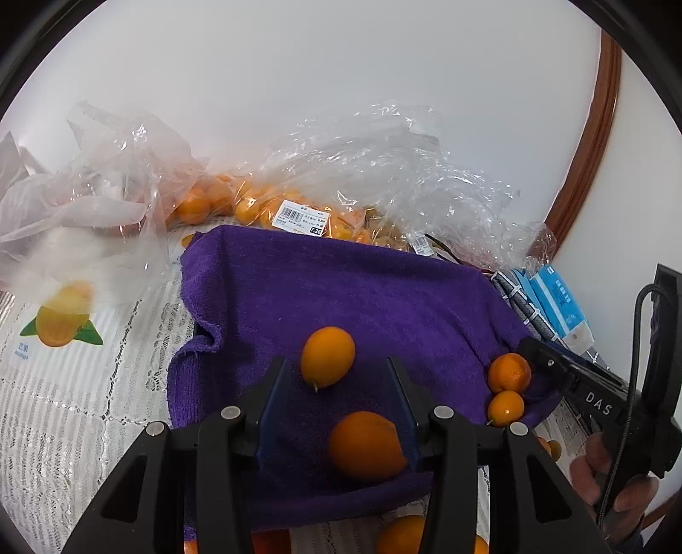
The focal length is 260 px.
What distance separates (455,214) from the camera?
0.394 m

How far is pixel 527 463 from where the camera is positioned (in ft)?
0.161

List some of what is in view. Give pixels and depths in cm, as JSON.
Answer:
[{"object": "purple towel", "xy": [341, 290], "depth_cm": 24.3}, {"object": "white wall", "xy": [341, 85], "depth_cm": 27.2}]

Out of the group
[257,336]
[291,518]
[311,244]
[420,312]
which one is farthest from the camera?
[420,312]

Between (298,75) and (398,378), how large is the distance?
364mm

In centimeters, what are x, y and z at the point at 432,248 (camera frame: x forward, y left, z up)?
(33.8, -13.1, 6.4)

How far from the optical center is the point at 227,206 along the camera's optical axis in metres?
0.277

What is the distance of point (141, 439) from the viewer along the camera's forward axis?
5.5 centimetres

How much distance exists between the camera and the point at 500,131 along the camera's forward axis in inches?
13.70

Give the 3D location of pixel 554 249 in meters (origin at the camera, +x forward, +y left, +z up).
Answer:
(0.429, -0.487, 0.104)

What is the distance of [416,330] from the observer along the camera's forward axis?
23.5cm

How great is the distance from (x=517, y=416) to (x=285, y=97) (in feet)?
1.409

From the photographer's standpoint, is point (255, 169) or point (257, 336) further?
point (255, 169)

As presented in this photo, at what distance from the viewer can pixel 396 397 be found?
0.295ft

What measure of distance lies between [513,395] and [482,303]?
0.155 meters

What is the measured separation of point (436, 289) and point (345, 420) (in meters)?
0.222

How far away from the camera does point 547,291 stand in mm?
346

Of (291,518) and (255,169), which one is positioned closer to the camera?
(291,518)
